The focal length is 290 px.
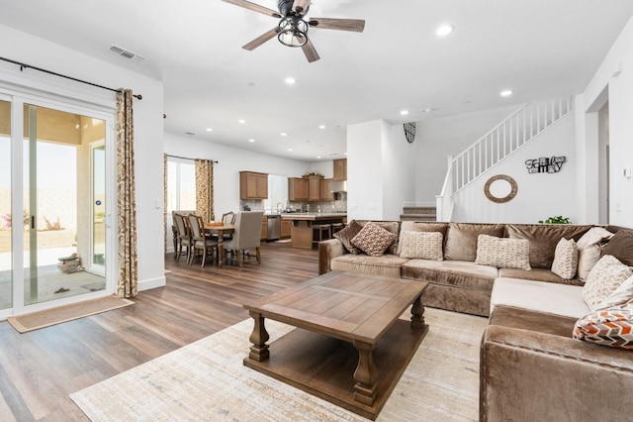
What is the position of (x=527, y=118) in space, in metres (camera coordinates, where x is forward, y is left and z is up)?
(6.33, -4.61, 2.02)

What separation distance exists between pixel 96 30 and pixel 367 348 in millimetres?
3785

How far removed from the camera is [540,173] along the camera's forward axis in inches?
213

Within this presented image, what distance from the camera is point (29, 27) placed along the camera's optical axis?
2850 mm

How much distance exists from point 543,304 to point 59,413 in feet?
9.90

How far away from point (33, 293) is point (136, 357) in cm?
193

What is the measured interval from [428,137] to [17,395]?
8.95m

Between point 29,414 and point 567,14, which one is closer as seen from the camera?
point 29,414

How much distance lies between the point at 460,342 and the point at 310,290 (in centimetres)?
129

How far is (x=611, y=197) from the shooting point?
10.8 feet

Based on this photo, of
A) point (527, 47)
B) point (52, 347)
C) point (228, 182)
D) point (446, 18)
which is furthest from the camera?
point (228, 182)

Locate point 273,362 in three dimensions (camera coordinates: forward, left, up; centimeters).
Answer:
(198, 29, -103)

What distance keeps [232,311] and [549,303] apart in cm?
275

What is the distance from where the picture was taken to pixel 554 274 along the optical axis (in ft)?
9.07

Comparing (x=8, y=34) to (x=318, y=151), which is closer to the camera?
(x=8, y=34)

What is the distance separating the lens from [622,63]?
2893 millimetres

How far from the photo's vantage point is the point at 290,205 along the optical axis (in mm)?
10906

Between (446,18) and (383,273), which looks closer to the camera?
(446,18)

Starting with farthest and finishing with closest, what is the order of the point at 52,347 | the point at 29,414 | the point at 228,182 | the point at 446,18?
the point at 228,182
the point at 446,18
the point at 52,347
the point at 29,414

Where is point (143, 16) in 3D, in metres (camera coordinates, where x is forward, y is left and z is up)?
(2.67, 1.59, 1.79)

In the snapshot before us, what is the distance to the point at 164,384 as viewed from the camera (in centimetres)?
182

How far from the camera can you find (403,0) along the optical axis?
8.15ft

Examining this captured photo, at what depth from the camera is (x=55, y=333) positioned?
2.55 metres
